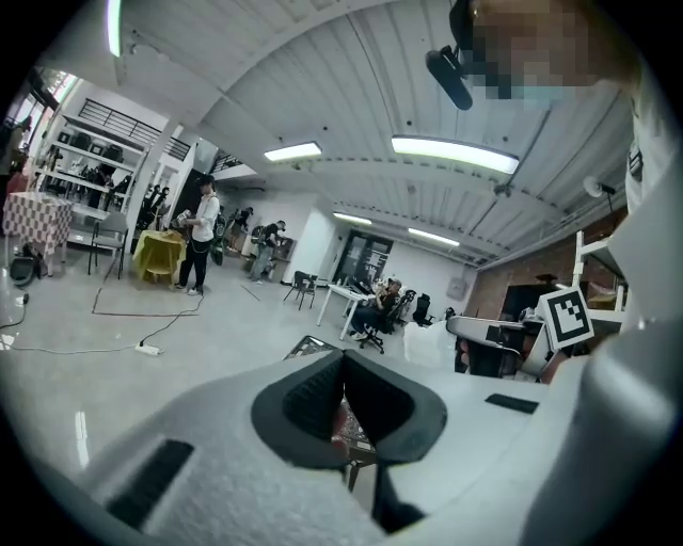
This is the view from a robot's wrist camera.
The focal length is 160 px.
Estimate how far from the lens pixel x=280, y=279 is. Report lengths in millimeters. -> From the lens, pixel x=280, y=279 is about 4363 mm away.
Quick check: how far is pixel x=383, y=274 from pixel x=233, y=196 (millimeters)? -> Measured in 3D, the distance from pixel x=383, y=274 to pixel x=233, y=196 is 6574 mm.
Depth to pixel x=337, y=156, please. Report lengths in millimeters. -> The distance from the camera to pixel x=337, y=156 is 2440 mm.
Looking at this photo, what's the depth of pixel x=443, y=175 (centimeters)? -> Pixel x=443, y=175 sits 181.0 cm from the camera.
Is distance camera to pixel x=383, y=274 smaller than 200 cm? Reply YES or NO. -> NO
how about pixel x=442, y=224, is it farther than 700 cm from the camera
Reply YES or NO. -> NO
